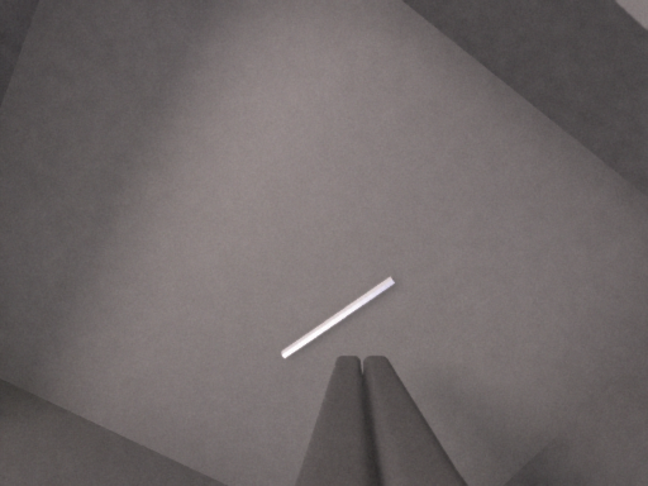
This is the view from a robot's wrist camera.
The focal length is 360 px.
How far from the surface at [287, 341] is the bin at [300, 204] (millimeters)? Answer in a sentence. In the real scene, the bin at [300, 204] and the surface at [287, 341] are separated by 53 mm, point to point.
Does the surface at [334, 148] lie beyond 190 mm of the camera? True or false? False
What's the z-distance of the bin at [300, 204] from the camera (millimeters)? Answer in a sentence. The depth of the bin at [300, 204] is 120 mm.
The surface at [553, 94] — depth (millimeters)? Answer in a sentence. The depth of the surface at [553, 94] is 96 mm.
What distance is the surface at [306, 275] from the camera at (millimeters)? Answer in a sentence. The image puts the surface at [306, 275] at a depth of 128 mm.
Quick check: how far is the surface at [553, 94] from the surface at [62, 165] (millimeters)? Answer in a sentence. The surface at [553, 94] and the surface at [62, 165] are 149 mm apart.
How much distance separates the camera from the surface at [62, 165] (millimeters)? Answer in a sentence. The surface at [62, 165] has a depth from the camera of 116 mm.
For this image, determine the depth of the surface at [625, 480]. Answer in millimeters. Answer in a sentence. The distance from the camera to the surface at [625, 480] is 122 mm.
